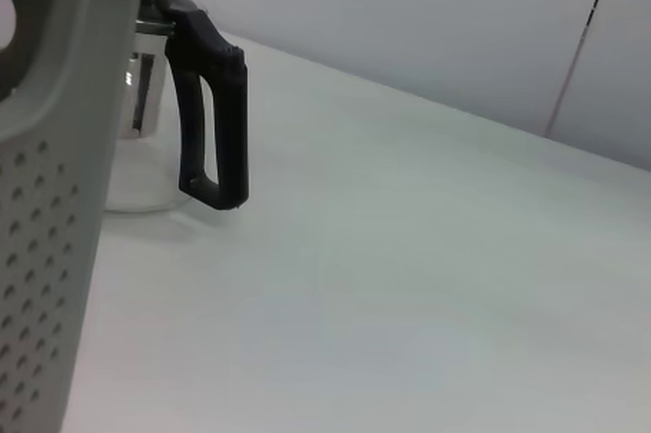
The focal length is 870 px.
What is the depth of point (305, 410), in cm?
38.8
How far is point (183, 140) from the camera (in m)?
0.49
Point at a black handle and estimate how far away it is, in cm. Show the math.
Position in the image: (201, 52)
Edge pixels: (201, 12), (221, 209)
Span in the image = sqrt((221 - 201)^2 + (209 - 12)^2) = 198 px
True span: about 10.8 cm
Depth = focal length * true span / span in the image = 870 * 10.8 / 198 = 47.5 cm
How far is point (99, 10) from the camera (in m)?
0.23
